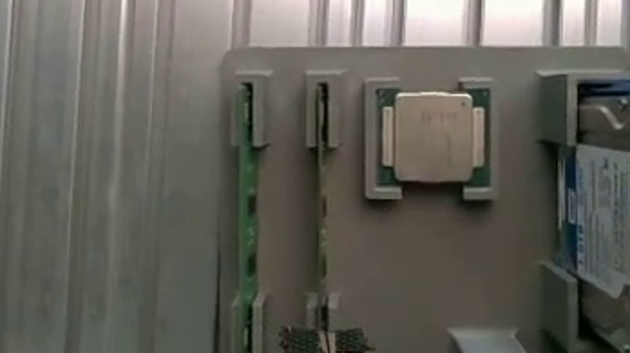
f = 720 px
**Question:** Splitting the image down the middle, would the left piece hold more or less of the square silver processor than the right piece? Return JSON.
**Answer:** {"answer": "less"}

**Question:** Suppose the picture is rotated 270 degrees counterclockwise. Is the square silver processor then in the top or bottom half? Return JSON.
**Answer:** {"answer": "bottom"}

